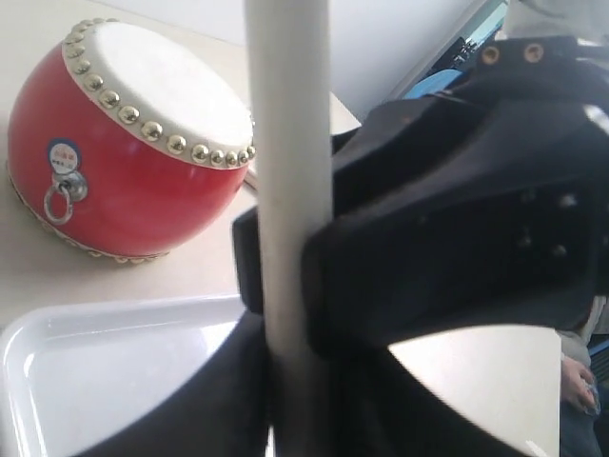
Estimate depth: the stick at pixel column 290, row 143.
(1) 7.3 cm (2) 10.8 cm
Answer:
1
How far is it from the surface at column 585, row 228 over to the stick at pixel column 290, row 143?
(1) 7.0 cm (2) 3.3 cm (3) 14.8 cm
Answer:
1
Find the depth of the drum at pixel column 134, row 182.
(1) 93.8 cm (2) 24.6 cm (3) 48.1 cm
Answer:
2
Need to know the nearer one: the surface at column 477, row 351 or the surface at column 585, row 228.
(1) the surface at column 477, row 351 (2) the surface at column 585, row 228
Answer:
2
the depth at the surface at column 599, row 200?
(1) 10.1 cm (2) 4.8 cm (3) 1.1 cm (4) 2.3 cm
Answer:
1
